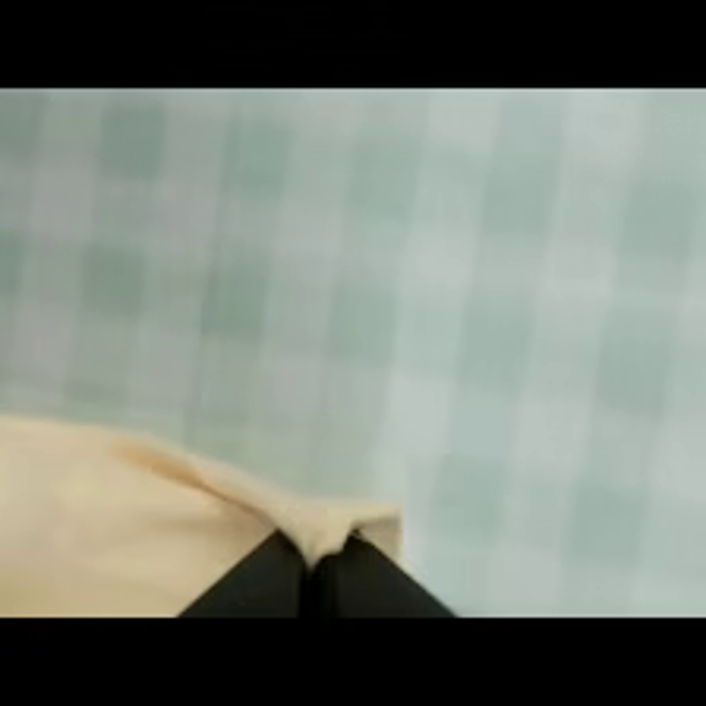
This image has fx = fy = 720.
What distance separates pixel (266, 436) from the camera? (Unit: meters)

0.447

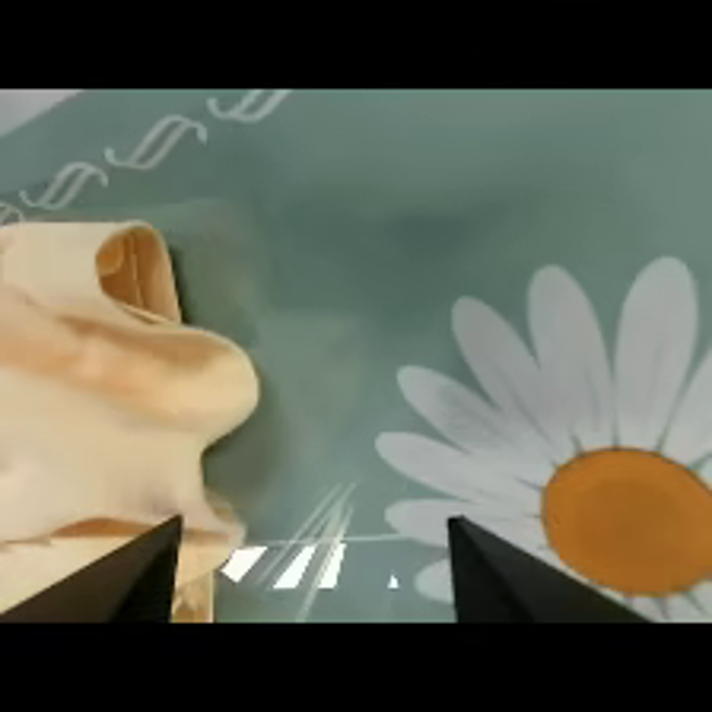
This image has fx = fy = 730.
What distance separates pixel (602, 487) from the camera? (Unit: meters)

0.177

